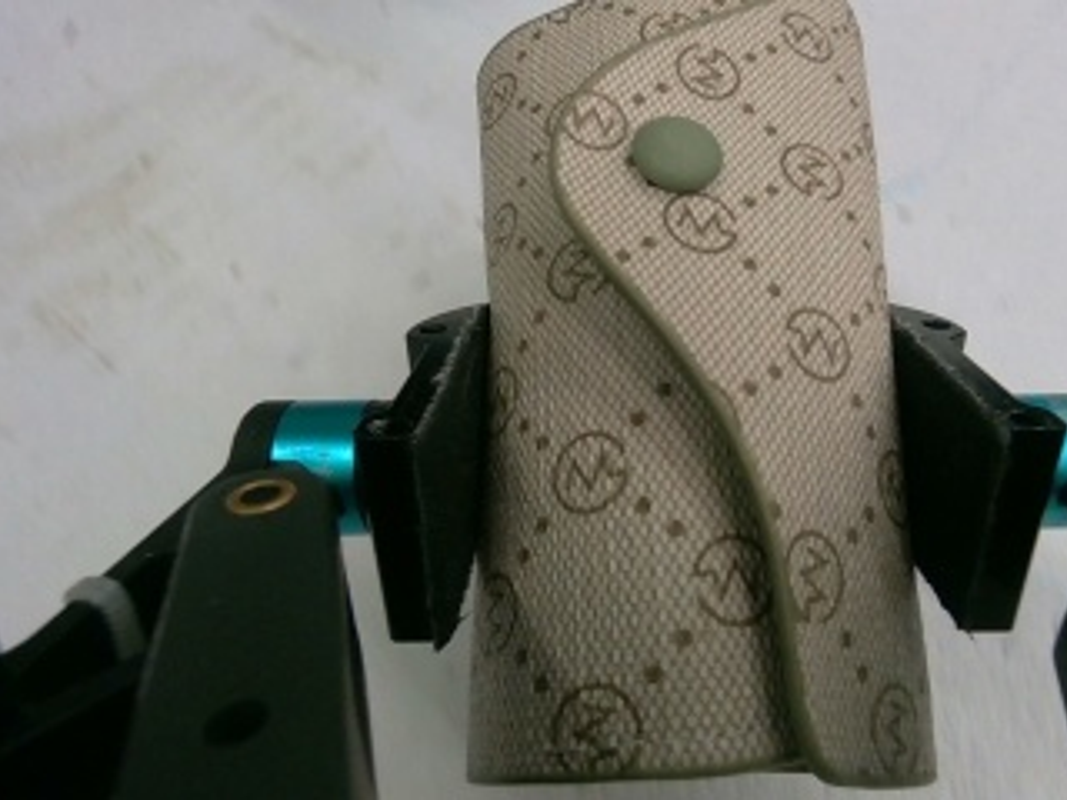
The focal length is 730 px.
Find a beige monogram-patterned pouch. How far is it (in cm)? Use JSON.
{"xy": [701, 648], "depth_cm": 7.6}
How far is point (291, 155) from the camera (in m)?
0.19
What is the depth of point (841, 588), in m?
0.08
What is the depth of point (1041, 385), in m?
0.16
